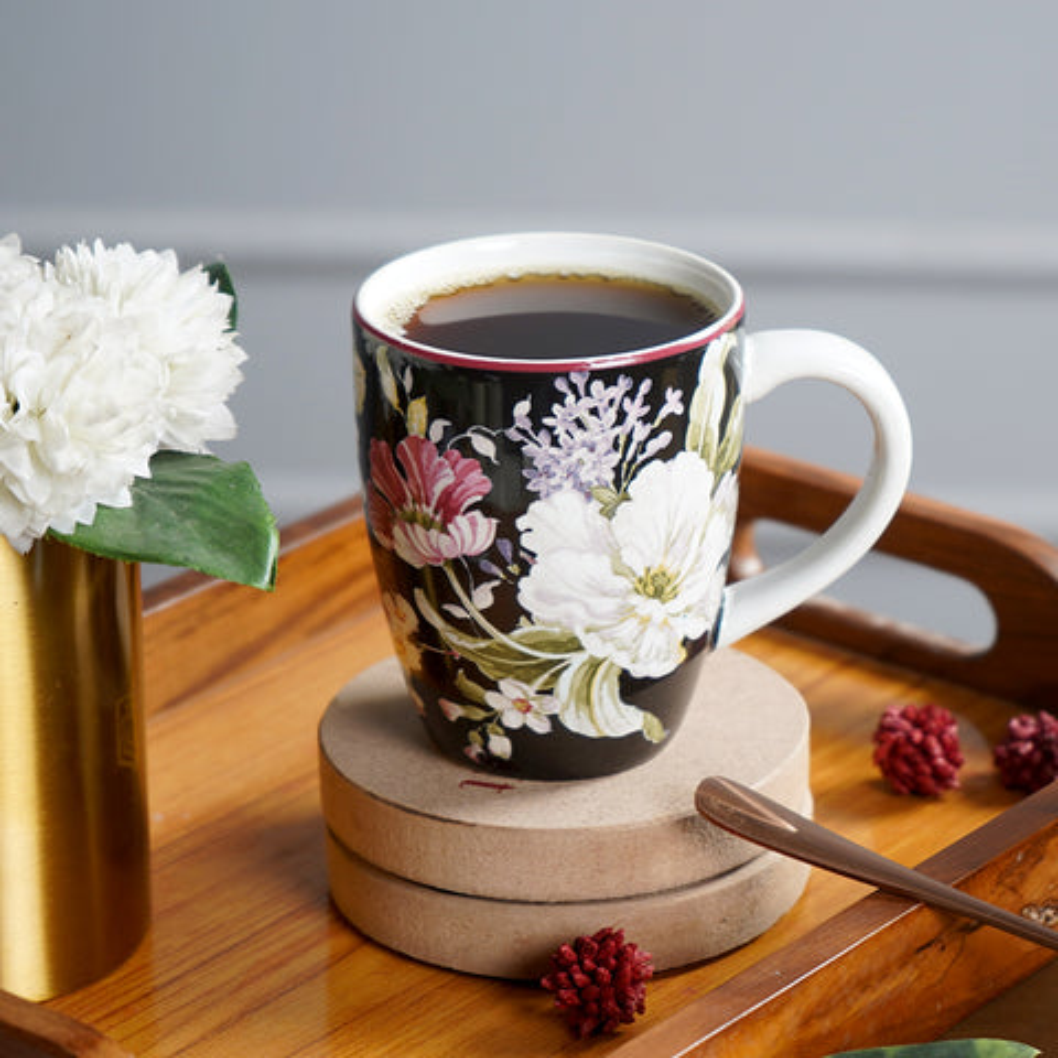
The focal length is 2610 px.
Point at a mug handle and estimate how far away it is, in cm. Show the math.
Location: (867, 501)
Edges: (794, 607), (847, 340)
Apparent span = √((847 - 794)² + (607 - 340)²) = 272 px
Actual span ≈ 6.2 cm
Depth = focal length · actual span / apparent span = 2610 · 6.2 / 272 = 59.5 cm
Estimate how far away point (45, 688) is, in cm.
55.4
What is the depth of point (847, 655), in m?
0.735
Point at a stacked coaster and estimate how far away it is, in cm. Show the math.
Location: (558, 836)
Edges: (329, 845), (810, 810)
Apparent span = √((810 - 329)² + (845 - 810)²) = 482 px
Actual span ≈ 10.7 cm
Depth = focal length · actual span / apparent span = 2610 · 10.7 / 482 = 57.9 cm
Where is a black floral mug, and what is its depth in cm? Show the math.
Location: (578, 499)
Edges: (499, 768), (657, 247)
Apparent span = √((657 - 499)² + (768 - 247)²) = 544 px
Actual span ≈ 11.7 cm
Depth = focal length · actual span / apparent span = 2610 · 11.7 / 544 = 56.1 cm
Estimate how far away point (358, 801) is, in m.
0.589
